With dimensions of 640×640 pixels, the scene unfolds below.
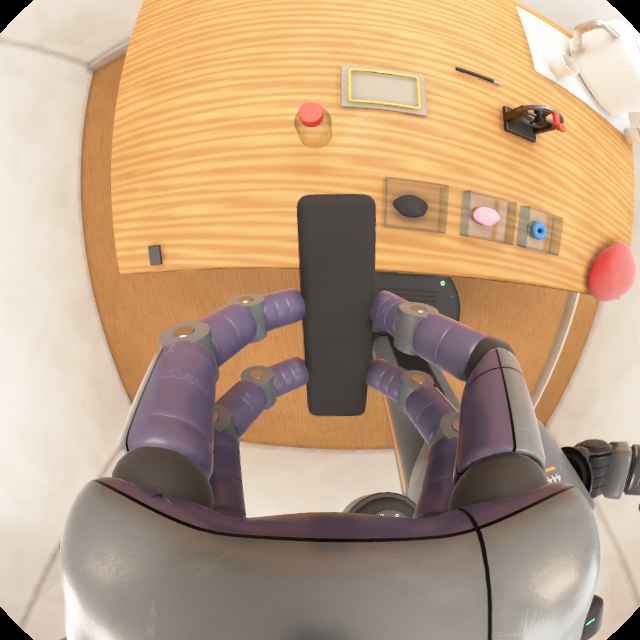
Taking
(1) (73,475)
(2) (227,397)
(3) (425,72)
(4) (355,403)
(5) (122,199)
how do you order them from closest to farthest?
(2) (227,397) → (4) (355,403) → (3) (425,72) → (5) (122,199) → (1) (73,475)

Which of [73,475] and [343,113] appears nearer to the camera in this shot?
[343,113]

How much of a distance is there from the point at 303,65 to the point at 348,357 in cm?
59.4

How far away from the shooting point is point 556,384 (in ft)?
5.02

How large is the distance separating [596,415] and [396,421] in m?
2.13

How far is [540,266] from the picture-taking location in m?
0.49

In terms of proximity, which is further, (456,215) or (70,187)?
(70,187)

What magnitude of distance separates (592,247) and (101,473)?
119.64 inches

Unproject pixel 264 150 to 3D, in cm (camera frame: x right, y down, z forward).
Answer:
(-11.3, -34.5, 44.1)

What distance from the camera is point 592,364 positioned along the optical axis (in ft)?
4.14

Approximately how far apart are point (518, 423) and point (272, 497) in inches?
71.74

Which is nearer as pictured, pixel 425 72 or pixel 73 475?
pixel 425 72

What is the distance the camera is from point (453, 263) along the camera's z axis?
51.5 cm

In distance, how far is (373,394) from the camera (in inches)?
62.36

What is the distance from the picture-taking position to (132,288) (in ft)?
4.49

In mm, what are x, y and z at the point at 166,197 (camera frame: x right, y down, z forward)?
(-356, -284, 480)

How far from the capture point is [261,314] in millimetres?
121

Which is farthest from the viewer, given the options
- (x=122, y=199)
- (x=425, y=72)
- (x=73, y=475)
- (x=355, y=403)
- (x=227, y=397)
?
(x=73, y=475)

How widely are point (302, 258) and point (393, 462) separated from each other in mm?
1982

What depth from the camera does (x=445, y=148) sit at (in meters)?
0.41

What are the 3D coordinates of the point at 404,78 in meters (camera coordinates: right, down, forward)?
(0.176, -0.502, 0.351)

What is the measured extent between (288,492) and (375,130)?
188.2cm

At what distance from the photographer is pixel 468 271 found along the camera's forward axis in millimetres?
519
